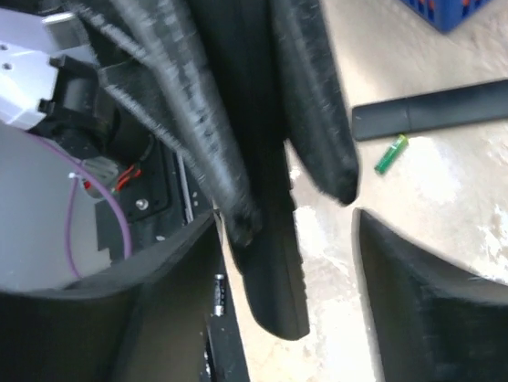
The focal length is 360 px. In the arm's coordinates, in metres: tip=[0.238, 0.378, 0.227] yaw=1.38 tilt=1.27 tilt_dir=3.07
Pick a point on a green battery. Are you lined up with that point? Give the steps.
Green battery: at (401, 143)
Where the gripper would land if lowered vertically: (286, 216)
Offset right in the picture ≈ 0.043 m
Offset up in the picture ≈ 0.114 m
Picture right, in the arm's axes = (cos(yaw), sin(yaw)) = (cos(1.38), sin(1.38)) = (0.190, 0.982)
Picture up, in the arm's axes = (-sin(yaw), cos(yaw)) = (-0.982, 0.190)
Move = offset right * picture right + offset up * picture up = 0.043 * (0.190, 0.982) + 0.114 * (-0.982, 0.190) = (-0.104, 0.064) m
New position = tip + move = (0.238, 0.378) + (-0.104, 0.064) = (0.134, 0.442) m
Distance to move = sqrt((-0.104)^2 + 0.064^2) = 0.122 m
Lined up (within 0.02 m)? 0.122 >= 0.02, so no
